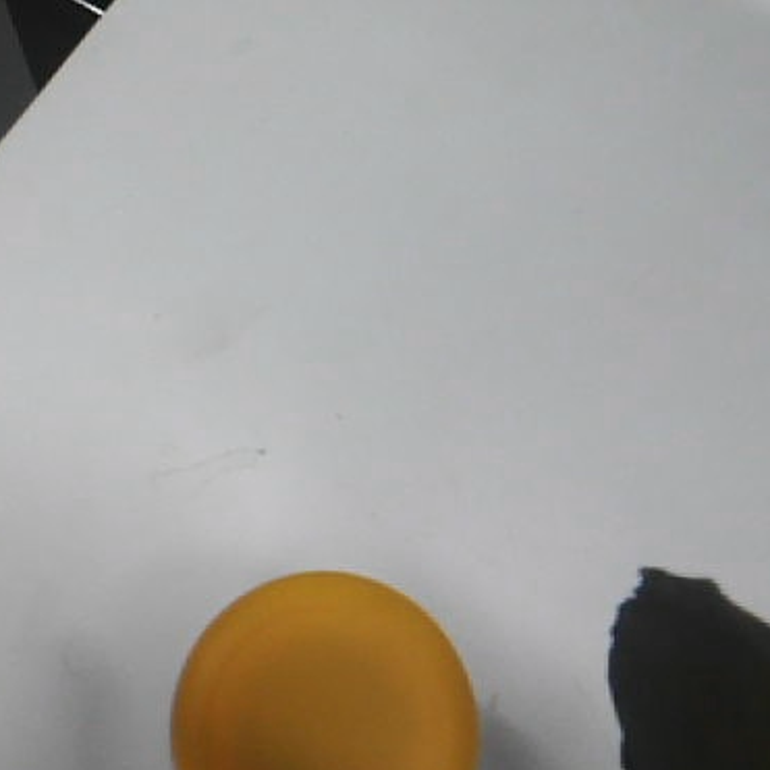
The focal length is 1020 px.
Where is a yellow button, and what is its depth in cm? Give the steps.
Location: (324, 721)
Edge pixels: (173, 733), (476, 733)
Size in the image = 476 - 173 = 303 px
Physical size ≈ 3.8 cm
Depth = focal length × physical size / size in the image = 1020 × 3.8 / 303 = 12.8 cm
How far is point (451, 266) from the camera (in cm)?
22.9
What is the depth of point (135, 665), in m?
0.201
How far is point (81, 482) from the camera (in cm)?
21.2
